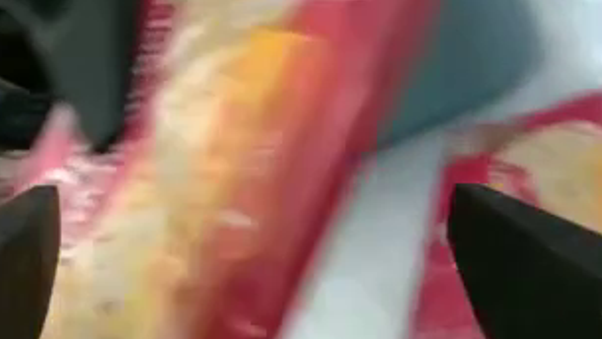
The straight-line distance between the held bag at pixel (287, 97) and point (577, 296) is 0.055 metres.
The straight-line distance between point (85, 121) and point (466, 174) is 0.227 metres.
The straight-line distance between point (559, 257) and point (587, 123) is 0.238 metres.
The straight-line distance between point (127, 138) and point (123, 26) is 0.030 metres.
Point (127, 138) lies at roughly 0.137 metres from the camera.
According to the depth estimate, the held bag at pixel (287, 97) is 0.116 metres from the camera.
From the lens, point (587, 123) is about 0.304 metres away.
